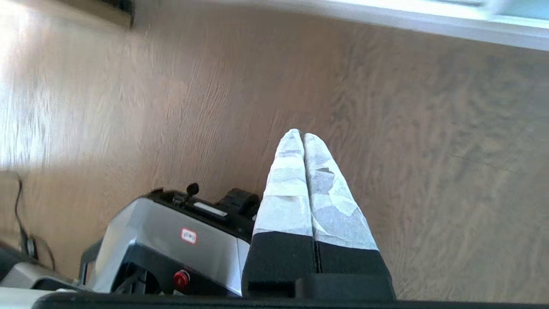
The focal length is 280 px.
The range from the camera to the surface at <225, 199> is 0.656 metres.
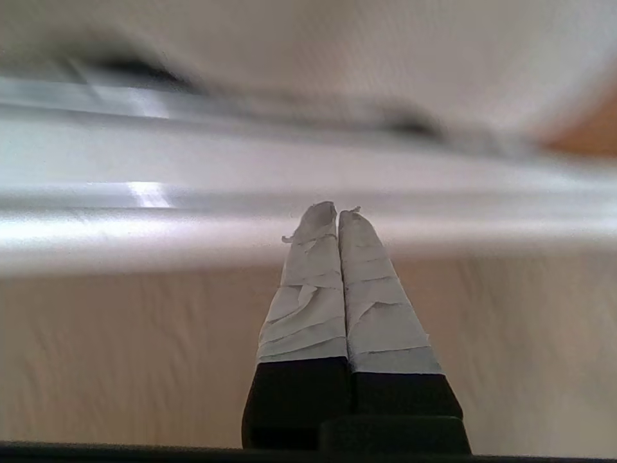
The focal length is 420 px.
The range from the camera to the surface at <581, 348> is 0.573 metres.
